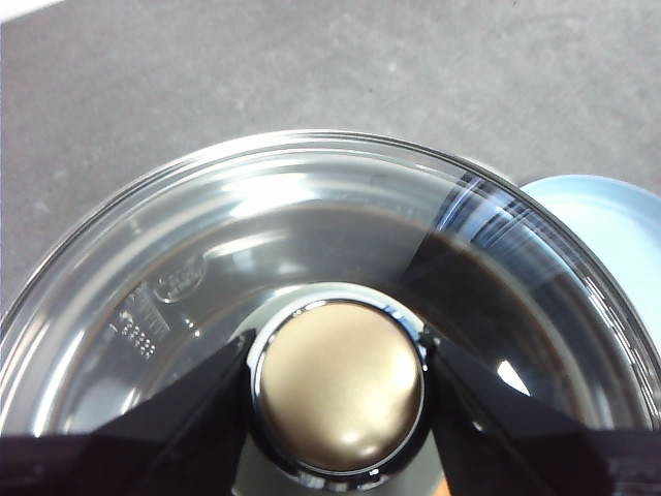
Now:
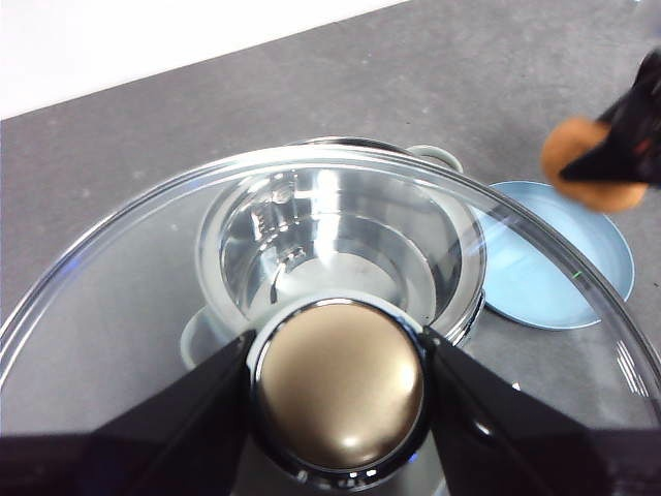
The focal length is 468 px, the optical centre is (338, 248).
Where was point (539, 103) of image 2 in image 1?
[547, 43]
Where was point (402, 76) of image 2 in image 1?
[348, 16]
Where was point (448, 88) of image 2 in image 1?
[418, 29]
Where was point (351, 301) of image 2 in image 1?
moved
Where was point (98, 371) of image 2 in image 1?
out of view
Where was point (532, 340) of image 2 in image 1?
hidden
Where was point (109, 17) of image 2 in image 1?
out of view
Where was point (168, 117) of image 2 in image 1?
out of view
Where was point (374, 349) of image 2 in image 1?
moved
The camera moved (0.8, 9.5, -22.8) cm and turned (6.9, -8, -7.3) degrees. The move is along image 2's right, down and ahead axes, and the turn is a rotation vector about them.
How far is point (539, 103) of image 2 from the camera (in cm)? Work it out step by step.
Same point in image 1: (547, 43)
Lens distortion: small
Without the rotation = (547, 43) rotated by (-6.9, 8, 7.3) degrees = (642, 127)
Shift in x = 642 − 539 = 103 px
Pixels from centre = 642 − 338 = 304 px
Depth = (focal length × move right − pixels from centre × move ahead) / shift = (468 × 0.8 − 304 × (-22.8)) / 103 = (374.4 − (-6931.2)) / 103 = 7305.6 / 103 = 70.9 cm
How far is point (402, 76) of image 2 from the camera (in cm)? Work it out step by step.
Same point in image 1: (348, 16)
Lens distortion: small
Without the rotation = (348, 16) rotated by (-6.9, 8, 7.3) degrees = (437, 86)
Shift in x = 437 − 402 = 35 px
Pixels from centre = 437 − 338 = 99 px
Depth = (focal length × move right − pixels from centre × move ahead) / shift = (468 × 0.8 − 99 × (-22.8)) / 35 = (374.4 − (-2257.2)) / 35 = 2631.6 / 35 = 75.2 cm
